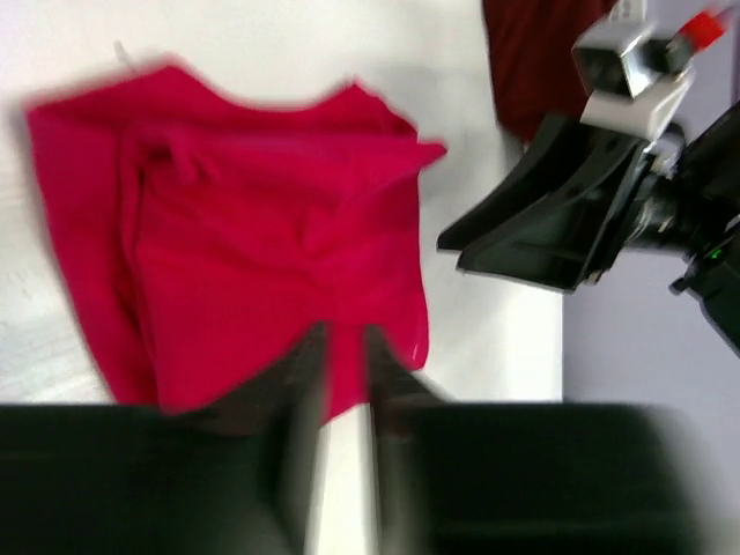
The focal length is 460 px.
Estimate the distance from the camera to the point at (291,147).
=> Around 8.9 in.
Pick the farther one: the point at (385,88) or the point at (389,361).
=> The point at (385,88).
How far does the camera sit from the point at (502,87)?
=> Around 18.5 in.
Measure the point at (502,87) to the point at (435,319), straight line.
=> Around 10.0 in.
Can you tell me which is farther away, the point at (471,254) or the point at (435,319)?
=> The point at (435,319).
